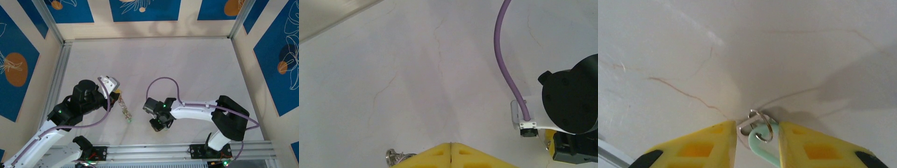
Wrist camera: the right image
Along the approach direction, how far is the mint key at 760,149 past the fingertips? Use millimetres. 7 mm
